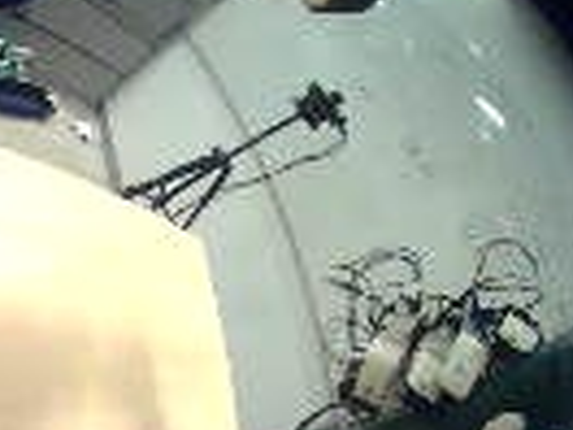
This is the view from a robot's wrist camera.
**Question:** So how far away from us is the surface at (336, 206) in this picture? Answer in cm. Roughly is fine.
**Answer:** Its depth is about 143 centimetres.

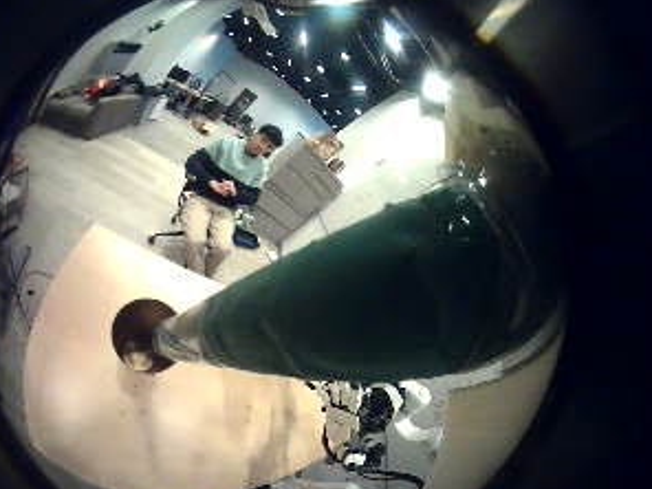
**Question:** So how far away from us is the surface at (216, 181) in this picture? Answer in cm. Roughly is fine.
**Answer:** Its depth is about 97 centimetres.

